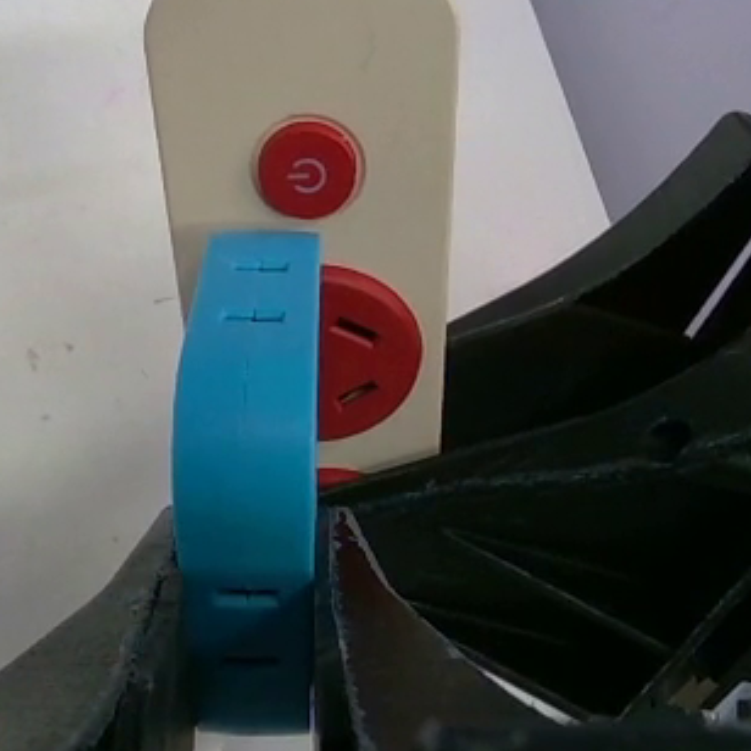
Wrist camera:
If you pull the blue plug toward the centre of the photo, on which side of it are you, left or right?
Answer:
right
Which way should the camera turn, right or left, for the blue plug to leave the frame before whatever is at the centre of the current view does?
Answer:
right
